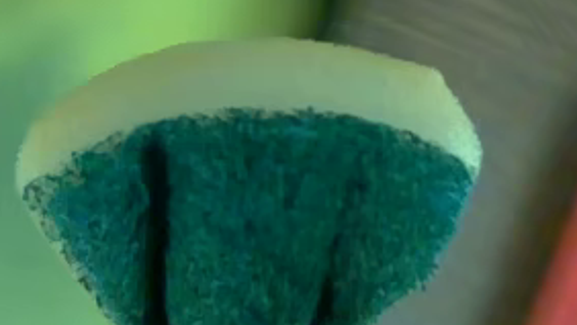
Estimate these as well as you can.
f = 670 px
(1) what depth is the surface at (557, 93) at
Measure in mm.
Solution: Looks like 256 mm.
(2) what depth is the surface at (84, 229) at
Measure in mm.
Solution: Looks like 70 mm.
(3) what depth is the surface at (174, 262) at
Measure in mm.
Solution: Looks like 74 mm.
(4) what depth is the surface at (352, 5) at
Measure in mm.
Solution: Looks like 244 mm.
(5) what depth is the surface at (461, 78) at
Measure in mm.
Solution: Looks like 251 mm.
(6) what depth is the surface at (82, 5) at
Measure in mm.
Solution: Looks like 226 mm.
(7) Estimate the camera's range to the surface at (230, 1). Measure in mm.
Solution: Somewhere near 232 mm.
